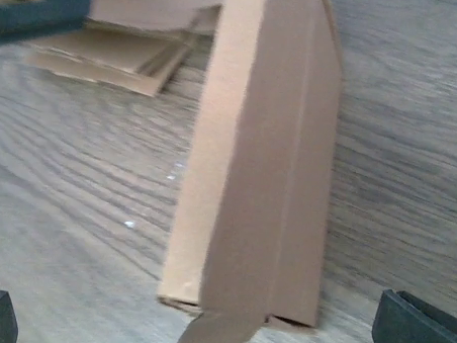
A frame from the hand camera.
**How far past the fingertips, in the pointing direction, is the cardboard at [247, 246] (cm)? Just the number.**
4.5

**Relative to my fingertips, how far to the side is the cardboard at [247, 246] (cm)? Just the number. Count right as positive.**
1.9

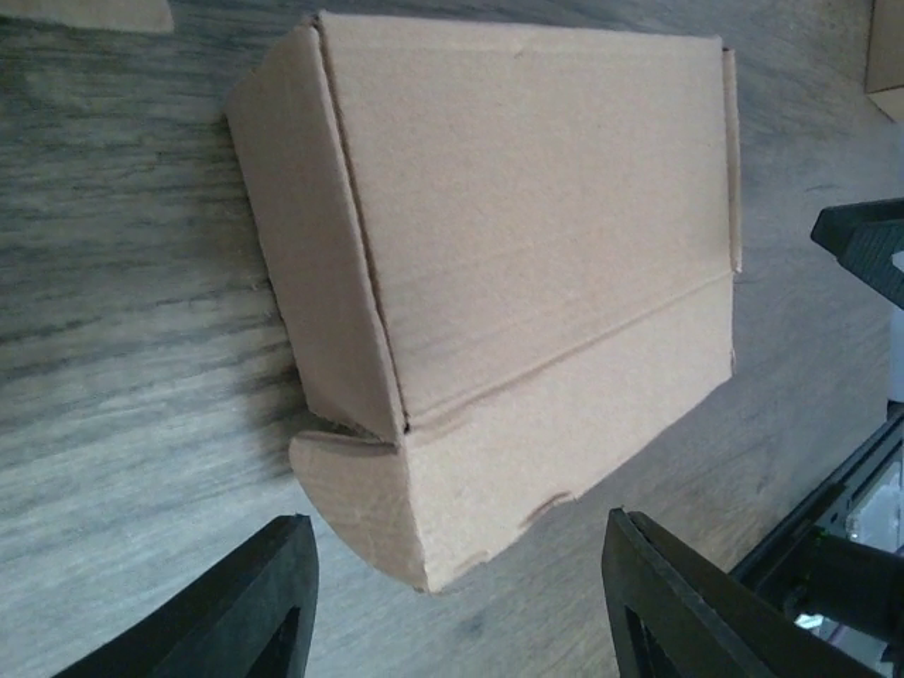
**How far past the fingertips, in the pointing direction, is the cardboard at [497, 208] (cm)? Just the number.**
7.3

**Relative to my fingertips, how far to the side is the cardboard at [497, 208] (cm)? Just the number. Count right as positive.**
1.0

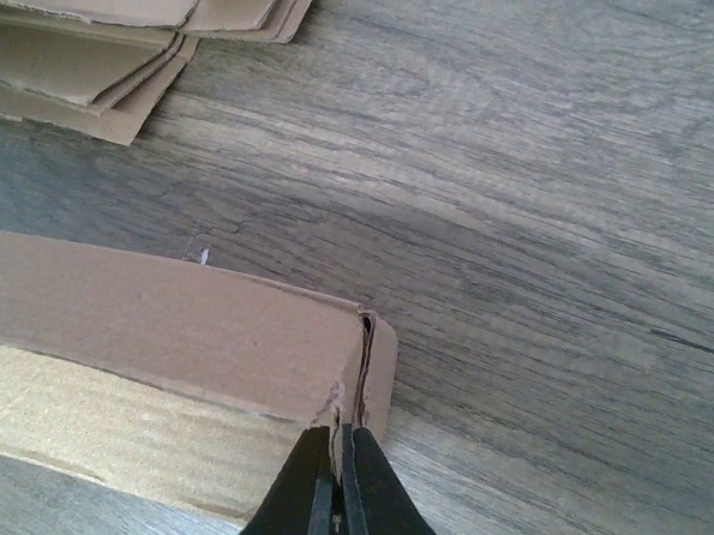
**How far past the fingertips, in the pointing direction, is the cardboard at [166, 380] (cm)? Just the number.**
3.1

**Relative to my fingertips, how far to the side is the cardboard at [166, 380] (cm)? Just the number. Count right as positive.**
-4.6

